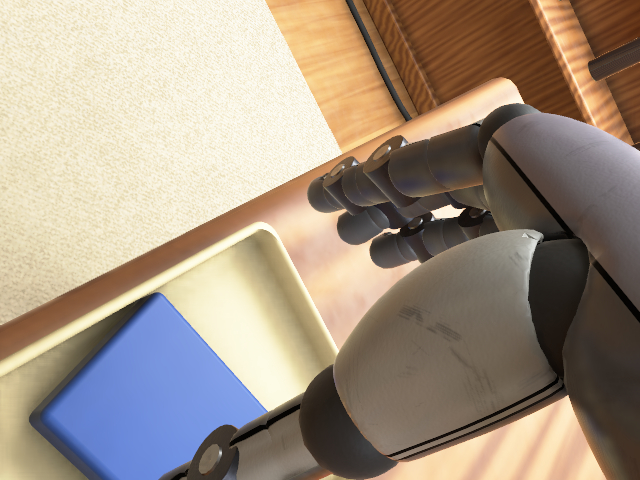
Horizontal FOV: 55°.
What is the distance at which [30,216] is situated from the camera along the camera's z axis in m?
1.04

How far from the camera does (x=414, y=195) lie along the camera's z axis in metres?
0.15

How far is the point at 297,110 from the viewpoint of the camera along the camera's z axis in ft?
5.34

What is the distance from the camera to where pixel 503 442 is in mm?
384

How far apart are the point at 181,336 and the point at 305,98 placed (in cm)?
150.6

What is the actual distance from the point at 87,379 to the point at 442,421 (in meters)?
0.14

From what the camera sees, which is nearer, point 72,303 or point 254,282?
point 72,303

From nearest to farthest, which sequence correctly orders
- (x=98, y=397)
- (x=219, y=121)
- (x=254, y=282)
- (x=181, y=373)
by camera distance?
1. (x=98, y=397)
2. (x=181, y=373)
3. (x=254, y=282)
4. (x=219, y=121)

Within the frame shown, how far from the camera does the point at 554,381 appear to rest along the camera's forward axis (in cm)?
7.8

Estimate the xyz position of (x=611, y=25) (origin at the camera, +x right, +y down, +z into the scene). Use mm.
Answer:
(811, -597, 1693)

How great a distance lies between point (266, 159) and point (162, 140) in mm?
288

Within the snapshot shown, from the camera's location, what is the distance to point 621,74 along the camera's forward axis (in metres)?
1.72

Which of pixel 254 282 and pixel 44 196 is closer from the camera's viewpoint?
pixel 254 282

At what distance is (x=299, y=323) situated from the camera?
0.28 metres

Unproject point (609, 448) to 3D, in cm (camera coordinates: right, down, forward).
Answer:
(3.1, 2.2, 6.5)

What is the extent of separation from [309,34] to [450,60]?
0.50 m

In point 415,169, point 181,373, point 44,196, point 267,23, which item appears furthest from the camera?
point 267,23

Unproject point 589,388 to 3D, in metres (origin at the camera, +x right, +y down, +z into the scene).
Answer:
(0.030, 0.017, 0.068)

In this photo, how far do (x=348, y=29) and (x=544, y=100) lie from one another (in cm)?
65.0

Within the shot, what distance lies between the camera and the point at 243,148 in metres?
1.44

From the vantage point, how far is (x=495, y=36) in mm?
1878

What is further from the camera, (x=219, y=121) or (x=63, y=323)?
(x=219, y=121)

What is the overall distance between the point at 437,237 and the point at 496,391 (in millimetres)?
98
